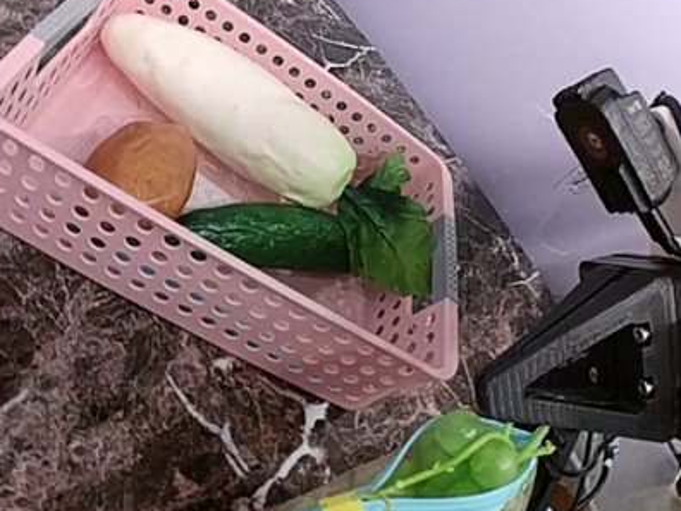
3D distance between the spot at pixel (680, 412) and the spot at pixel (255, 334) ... 218 mm
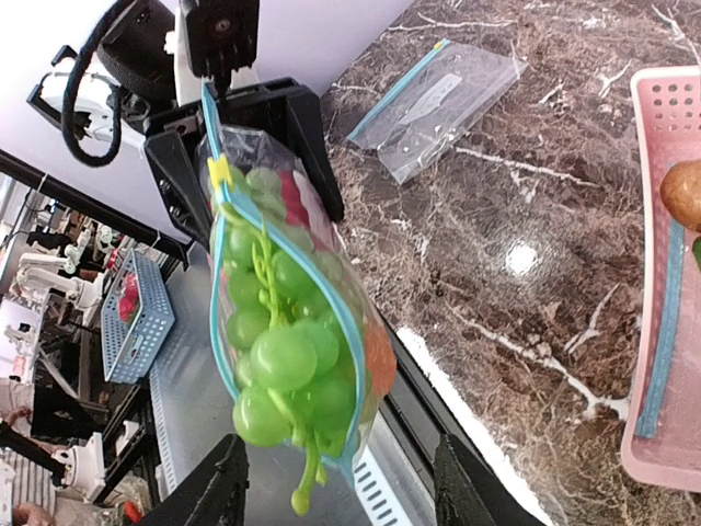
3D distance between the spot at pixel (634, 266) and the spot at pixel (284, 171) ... 281 mm
